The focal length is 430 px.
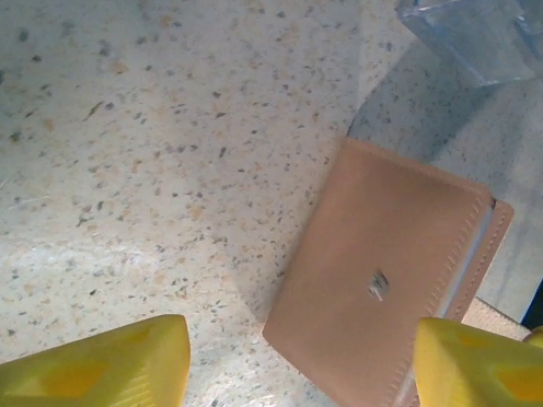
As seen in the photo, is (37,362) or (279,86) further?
(279,86)

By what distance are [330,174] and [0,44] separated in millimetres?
138

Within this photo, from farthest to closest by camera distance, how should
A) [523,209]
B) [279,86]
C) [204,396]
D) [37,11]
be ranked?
[523,209]
[204,396]
[279,86]
[37,11]

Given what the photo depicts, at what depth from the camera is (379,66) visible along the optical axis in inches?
7.65

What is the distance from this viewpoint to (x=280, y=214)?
0.192 m

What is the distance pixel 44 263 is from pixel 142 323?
63 mm

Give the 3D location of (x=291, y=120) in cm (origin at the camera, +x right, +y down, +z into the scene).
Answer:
(0.8, -3.4, 17.3)

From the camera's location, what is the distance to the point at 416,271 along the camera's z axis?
0.170 meters

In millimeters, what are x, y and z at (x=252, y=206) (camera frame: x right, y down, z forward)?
(-8, 1, 179)

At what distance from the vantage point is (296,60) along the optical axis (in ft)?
0.531

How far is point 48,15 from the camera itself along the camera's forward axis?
0.350 ft

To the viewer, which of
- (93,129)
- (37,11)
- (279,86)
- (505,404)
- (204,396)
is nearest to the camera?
(505,404)

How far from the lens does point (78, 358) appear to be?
0.241 ft

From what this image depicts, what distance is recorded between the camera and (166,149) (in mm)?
143

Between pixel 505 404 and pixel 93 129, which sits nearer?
pixel 505 404

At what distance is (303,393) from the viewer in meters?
0.274

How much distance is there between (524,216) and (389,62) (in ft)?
1.110

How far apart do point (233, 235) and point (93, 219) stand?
5.9cm

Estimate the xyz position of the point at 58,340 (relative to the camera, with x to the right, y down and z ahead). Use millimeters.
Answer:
(-71, 46, 147)

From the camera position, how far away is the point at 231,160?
162 millimetres

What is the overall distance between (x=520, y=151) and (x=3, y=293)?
0.383m

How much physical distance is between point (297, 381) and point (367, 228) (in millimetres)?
127

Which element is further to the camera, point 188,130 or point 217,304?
point 217,304
